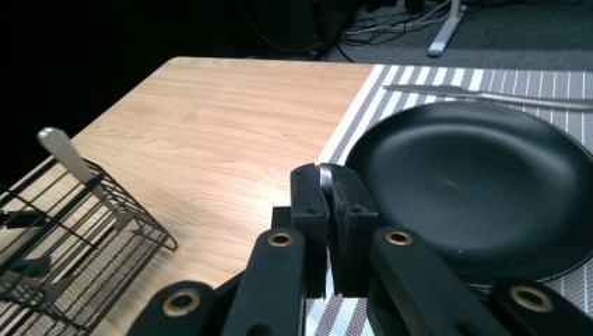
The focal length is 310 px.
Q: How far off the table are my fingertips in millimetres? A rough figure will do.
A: 178 mm.
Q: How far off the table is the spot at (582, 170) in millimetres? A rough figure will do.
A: 24 mm.
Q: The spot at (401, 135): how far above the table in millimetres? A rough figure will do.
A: 16 mm.
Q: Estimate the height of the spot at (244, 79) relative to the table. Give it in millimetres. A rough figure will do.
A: 0 mm.
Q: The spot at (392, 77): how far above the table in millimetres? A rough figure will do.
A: 0 mm.
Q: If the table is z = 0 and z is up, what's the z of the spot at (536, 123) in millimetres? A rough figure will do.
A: 28 mm.
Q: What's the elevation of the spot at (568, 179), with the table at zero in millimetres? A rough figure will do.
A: 17 mm.
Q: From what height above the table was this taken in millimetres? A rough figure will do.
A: 265 mm.
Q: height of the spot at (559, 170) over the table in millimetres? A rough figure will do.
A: 15 mm.
